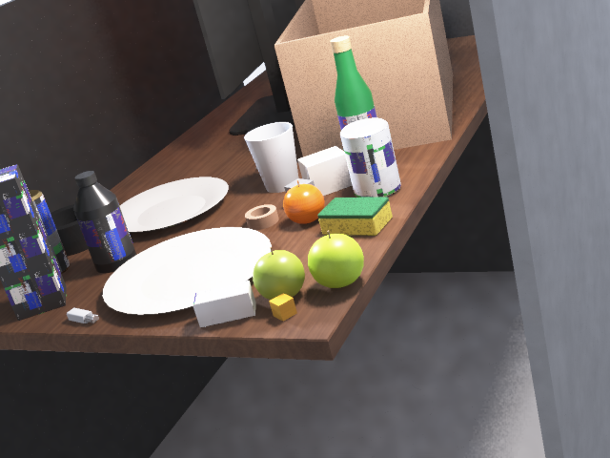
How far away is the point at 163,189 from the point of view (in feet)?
5.37

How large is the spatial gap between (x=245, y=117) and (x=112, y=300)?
76.4cm

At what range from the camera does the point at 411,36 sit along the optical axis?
4.873 ft

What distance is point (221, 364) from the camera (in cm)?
231.5

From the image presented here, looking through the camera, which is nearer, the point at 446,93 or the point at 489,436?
the point at 446,93

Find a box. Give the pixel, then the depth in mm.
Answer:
[16, 241], 1272 mm

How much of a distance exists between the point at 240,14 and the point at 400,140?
0.45m

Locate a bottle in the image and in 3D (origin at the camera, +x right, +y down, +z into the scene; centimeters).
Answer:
[102,224], at (-30.3, -0.6, 136.1)

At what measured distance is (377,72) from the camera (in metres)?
1.52

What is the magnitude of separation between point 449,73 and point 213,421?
3.119 ft

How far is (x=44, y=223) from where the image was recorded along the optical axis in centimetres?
139.6

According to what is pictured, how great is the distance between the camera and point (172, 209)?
5.126 ft

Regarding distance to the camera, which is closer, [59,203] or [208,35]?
[208,35]

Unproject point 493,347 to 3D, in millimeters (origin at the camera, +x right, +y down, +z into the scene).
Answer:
(433, 273, 2097)

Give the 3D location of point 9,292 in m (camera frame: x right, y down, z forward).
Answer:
(-0.422, 0.090, 1.295)

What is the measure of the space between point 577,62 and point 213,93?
1315 mm

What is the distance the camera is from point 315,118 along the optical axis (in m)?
1.57

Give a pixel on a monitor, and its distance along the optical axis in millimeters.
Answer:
(244, 50), 1785 millimeters

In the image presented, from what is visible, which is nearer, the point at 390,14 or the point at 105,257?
the point at 105,257

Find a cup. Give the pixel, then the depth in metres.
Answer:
(274, 155), 1.487 metres

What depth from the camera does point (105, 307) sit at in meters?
1.28
